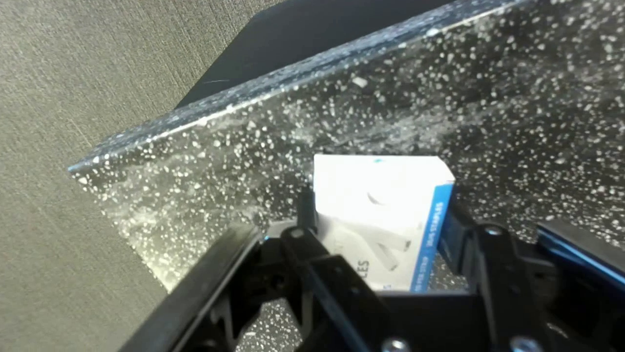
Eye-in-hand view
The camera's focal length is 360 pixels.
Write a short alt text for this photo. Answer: Gripper around a small staples box
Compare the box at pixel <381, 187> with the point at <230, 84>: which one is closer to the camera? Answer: the box at pixel <381, 187>
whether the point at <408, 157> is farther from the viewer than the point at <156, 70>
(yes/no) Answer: no
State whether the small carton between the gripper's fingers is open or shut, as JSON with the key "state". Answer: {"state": "shut"}
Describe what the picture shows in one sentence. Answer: A black robotic gripper has its fingers around a small white and blue box of staples, above a dark speckled surface with a grey textured area beyond its edge.
